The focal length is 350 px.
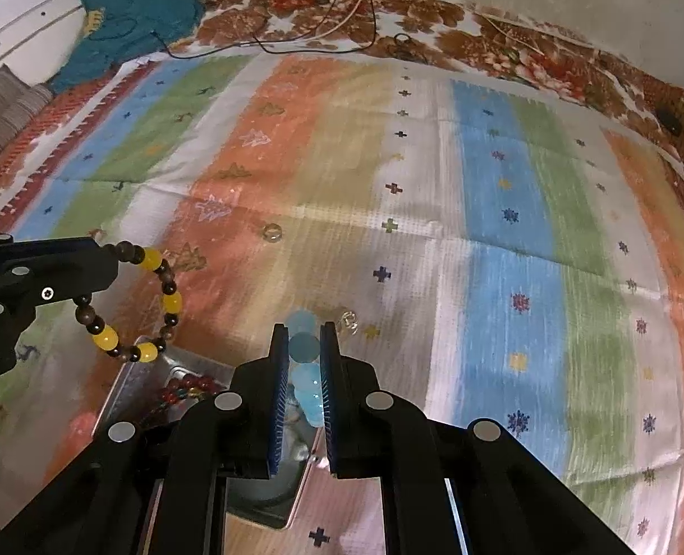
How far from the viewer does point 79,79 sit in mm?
550

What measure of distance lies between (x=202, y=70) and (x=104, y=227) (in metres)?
0.400

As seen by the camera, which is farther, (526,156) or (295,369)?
(526,156)

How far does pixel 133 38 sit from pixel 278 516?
38.24 inches

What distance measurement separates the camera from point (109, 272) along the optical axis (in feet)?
0.400

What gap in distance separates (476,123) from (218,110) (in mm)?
395

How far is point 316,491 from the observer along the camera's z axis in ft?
0.706

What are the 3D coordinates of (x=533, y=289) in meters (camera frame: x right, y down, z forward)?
(0.195, 0.015, 0.312)

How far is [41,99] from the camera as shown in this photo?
49.2 centimetres

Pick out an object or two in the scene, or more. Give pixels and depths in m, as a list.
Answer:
- shiny metal tray [154,375]: 0.233 m

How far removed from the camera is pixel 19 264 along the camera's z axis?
0.081 metres

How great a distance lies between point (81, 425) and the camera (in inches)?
8.33

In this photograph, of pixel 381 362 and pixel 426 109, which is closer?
pixel 381 362

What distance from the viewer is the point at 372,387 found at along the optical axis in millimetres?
92

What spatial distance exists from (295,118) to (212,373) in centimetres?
36.6

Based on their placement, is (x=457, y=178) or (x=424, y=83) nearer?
(x=457, y=178)

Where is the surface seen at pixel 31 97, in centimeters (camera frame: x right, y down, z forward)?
(-71.8, -41.1, 47.2)

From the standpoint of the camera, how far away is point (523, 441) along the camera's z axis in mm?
237
